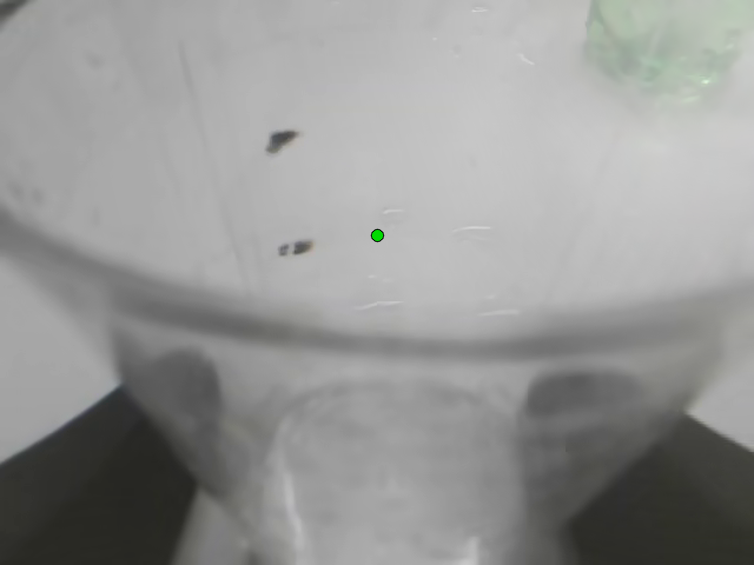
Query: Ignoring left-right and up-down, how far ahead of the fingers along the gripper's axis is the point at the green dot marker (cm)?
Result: 6 centimetres
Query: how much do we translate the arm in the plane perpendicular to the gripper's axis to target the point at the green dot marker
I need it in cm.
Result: right by 0 centimetres / up by 1 centimetre
